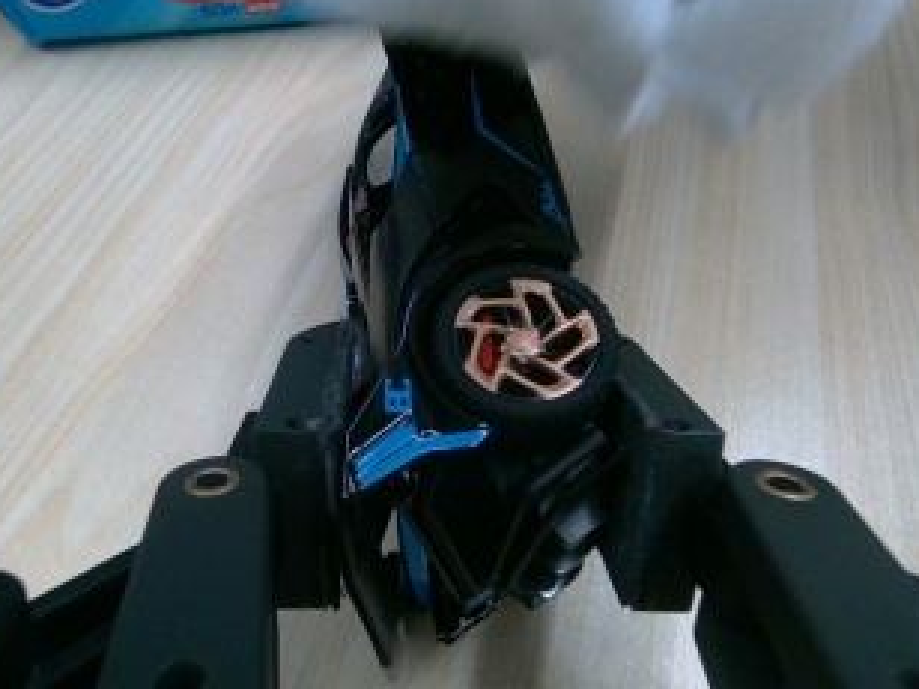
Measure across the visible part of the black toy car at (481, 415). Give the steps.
Real span: about 8.4 cm
Edges: (477, 57), (484, 614)
Apparent span = sqrt((484 - 477)^2 + (614 - 57)^2) = 557 px
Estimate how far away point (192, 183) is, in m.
0.194
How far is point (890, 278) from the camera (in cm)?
15.4
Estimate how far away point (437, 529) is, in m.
0.081
